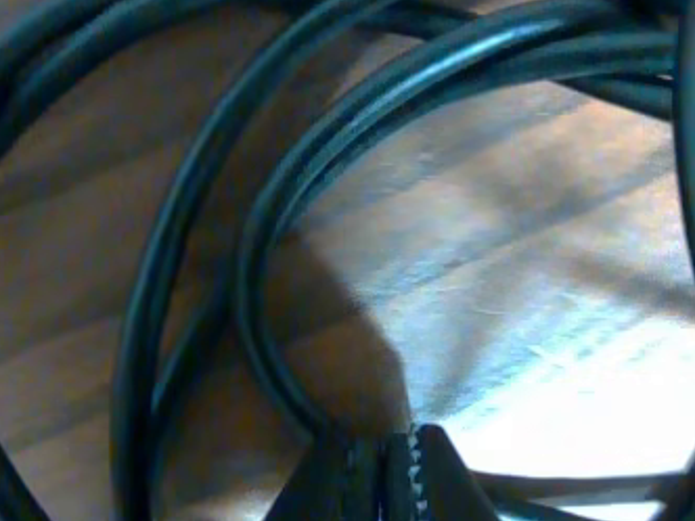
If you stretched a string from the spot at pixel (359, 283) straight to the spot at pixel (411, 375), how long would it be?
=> They're about 1.6 centimeters apart.
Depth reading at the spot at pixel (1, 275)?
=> Approximately 8.9 centimeters.
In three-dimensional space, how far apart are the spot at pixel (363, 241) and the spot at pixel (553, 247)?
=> My estimate is 2.8 centimeters.
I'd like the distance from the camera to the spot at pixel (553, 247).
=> Its depth is about 9.9 centimeters.
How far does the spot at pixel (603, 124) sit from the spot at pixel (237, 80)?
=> Straight line: 5.2 centimeters.
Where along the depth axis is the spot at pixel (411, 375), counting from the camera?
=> 10.0 centimeters from the camera.
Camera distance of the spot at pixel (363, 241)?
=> It's about 9.4 centimeters away.
